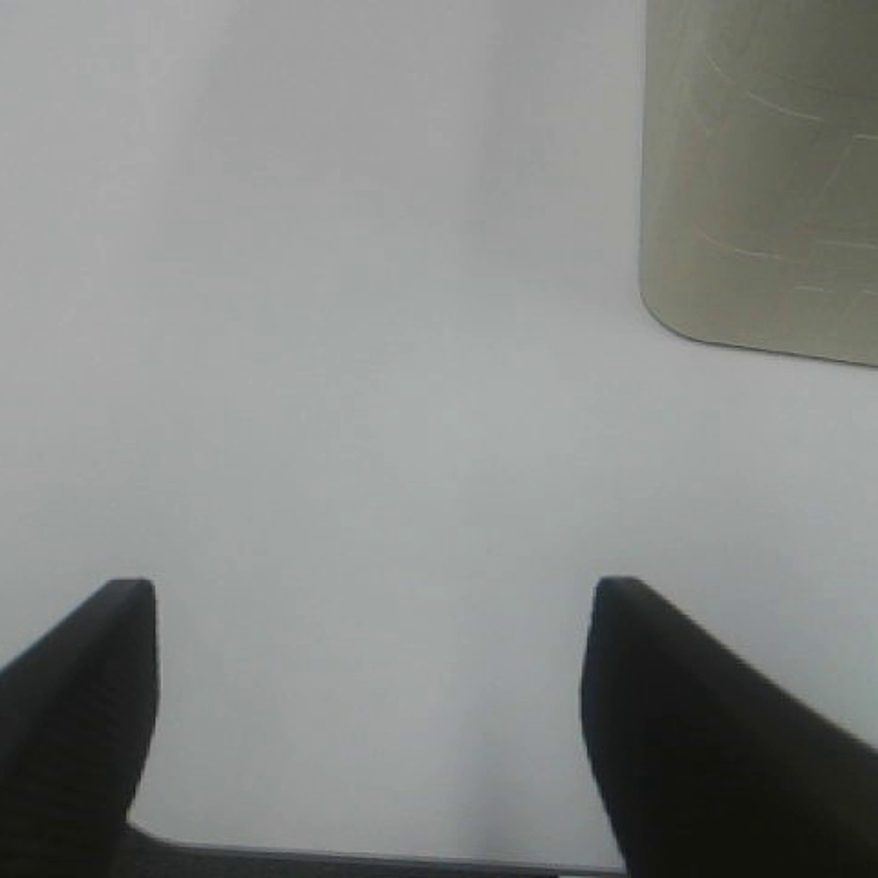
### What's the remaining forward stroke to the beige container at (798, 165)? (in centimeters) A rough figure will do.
23 centimeters in the pointing direction.

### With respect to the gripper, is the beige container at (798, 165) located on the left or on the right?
For the beige container at (798, 165), it's right.

